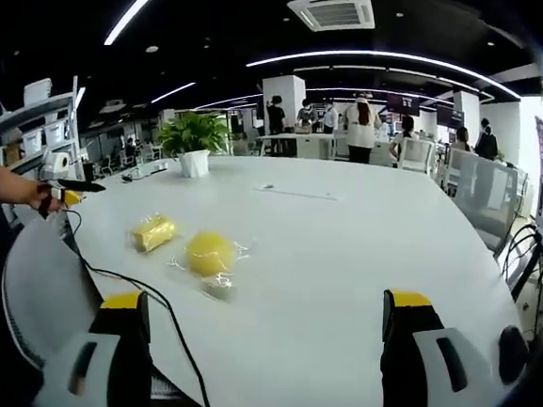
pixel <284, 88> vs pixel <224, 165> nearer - Pixel <224, 165>
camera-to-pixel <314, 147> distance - 10 feet
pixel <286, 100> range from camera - 16 feet
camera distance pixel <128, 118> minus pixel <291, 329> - 15 feet
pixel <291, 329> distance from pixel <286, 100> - 18 feet
